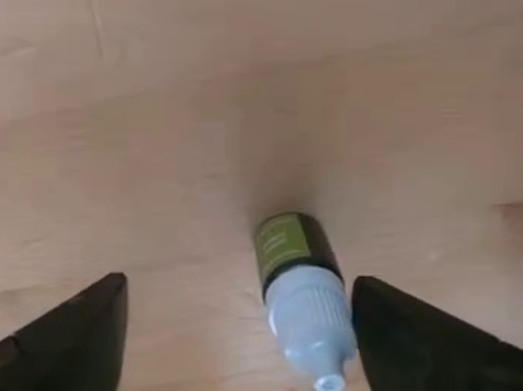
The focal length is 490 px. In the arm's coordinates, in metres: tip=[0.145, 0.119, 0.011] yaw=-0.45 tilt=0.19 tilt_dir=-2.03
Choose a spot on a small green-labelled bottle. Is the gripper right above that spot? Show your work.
Small green-labelled bottle: at (300, 298)
Going straight down, the gripper lands at: (243, 265)
Error right in the picture ≈ 0.009 m
Error up in the picture ≈ 0.006 m (measured parallel to the ground, though from here the point appears below the landing spot)
Picture right, in the arm's axes = (cos(yaw), sin(yaw)) = (cos(-0.45), sin(-0.45)) = (0.900, -0.435)
Picture up, in the arm's axes = (-sin(yaw), cos(yaw)) = (0.435, 0.900)
Move = error right × picture right + error up × picture up = 0.009 × (0.900, -0.435) + 0.006 × (0.435, 0.900) = (0.011, 0.001) m
New position = tip + move = (0.145, 0.119) + (0.011, 0.001) = (0.156, 0.120) m
Length of the move = √(0.011² + 0.001²) = 0.011 m
Lined up (within 0.02 m)? 0.011 < 0.02, so yes
